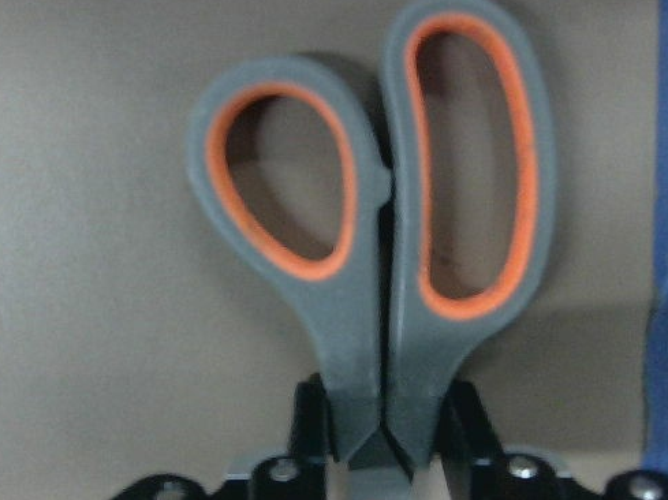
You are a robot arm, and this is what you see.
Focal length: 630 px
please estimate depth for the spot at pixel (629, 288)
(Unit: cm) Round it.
Around 15 cm.
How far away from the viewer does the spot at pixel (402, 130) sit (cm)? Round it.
It's 13 cm away.
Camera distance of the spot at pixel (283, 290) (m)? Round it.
0.14 m.
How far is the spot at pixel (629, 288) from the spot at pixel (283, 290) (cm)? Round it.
approx 8 cm
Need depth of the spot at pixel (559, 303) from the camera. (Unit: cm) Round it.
Depth: 15 cm.
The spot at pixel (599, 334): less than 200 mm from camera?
Yes.
